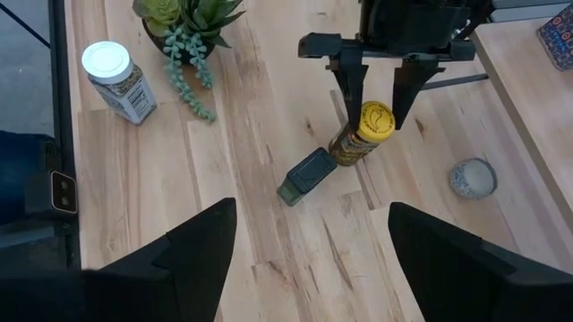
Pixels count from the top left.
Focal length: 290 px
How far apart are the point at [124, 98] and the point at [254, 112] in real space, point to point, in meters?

about 0.168 meters

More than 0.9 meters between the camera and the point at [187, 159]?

no

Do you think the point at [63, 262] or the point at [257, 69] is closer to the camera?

the point at [63, 262]

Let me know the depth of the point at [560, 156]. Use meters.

about 0.314 meters

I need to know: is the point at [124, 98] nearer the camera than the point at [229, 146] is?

yes

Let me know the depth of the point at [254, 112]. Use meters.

about 0.426 meters

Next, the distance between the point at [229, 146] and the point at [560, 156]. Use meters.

about 0.388 meters

